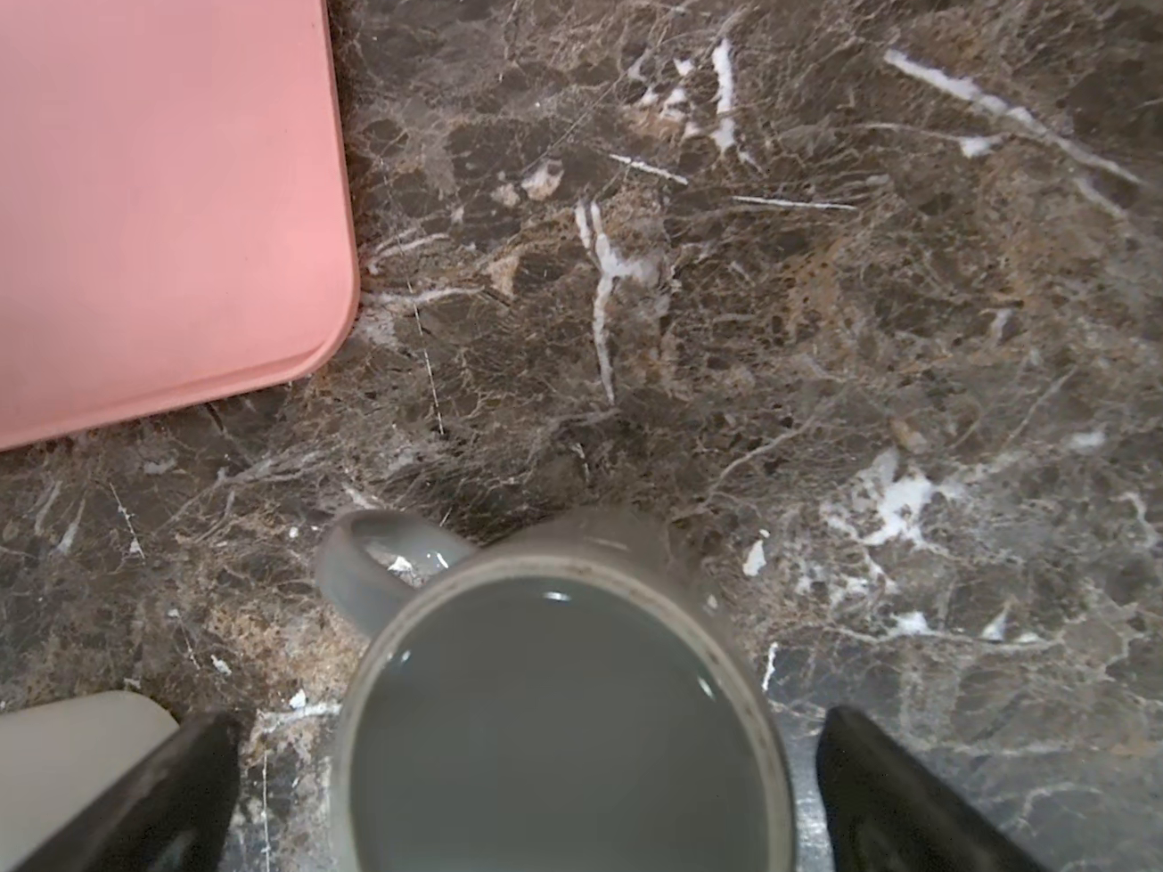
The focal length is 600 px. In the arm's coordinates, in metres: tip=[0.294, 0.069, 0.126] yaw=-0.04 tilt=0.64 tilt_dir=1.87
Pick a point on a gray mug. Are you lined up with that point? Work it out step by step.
Gray mug: pixel (564, 798)
Spot straight below the gripper: (524, 732)
Gap right in the picture ≈ 0.006 m
Gap up in the picture ≈ -0.010 m
Picture right, in the arm's axes = (cos(yaw), sin(yaw)) = (cos(-0.04), sin(-0.04)) = (0.999, -0.040)
Picture up, in the arm's axes = (-sin(yaw), cos(yaw)) = (0.040, 0.999)
Move = gap right × picture right + gap up × picture up = 0.006 × (0.999, -0.040) + (-0.010) × (0.040, 0.999) = (0.006, -0.010) m
New position = tip + move = (0.294, 0.069) + (0.006, -0.010) = (0.300, 0.059) m
Length of the move = √(0.006² + (-0.010)²) = 0.012 m
Lined up (within 0.02 m)? 0.012 < 0.02, so yes
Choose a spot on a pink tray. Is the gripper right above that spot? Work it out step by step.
Pink tray: pixel (12, 223)
Spot straight below the gripper: (524, 732)
Gap right in the picture ≈ -0.267 m
Gap up in the picture ≈ 0.150 m
Picture right, in the arm's axes = (cos(yaw), sin(yaw)) = (cos(-0.04), sin(-0.04)) = (0.999, -0.040)
Picture up, in the arm's axes = (-sin(yaw), cos(yaw)) = (0.040, 0.999)
Move = gap right × picture right + gap up × picture up = -0.267 × (0.999, -0.040) + 0.150 × (0.040, 0.999) = (-0.261, 0.161) m
New position = tip + move = (0.294, 0.069) + (-0.261, 0.161) = (0.033, 0.230) m
Length of the move = √((-0.261)² + 0.161²) = 0.307 m
Lined up (within 0.02 m)? 0.307 ≥ 0.02, so no
